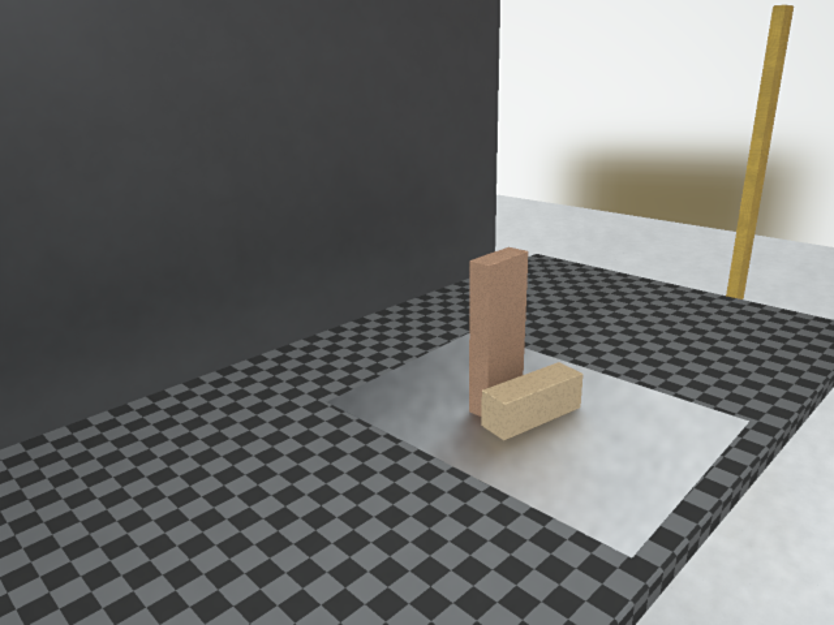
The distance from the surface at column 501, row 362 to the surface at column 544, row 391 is 5.8 cm.
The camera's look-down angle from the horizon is 22 deg.
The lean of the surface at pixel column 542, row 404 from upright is 0 deg.
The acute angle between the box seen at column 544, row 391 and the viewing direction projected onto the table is 57 deg.
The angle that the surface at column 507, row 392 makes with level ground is 0 deg.
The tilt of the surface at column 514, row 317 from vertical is 0 deg.
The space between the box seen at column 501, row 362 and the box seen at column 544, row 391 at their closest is 0.6 cm.
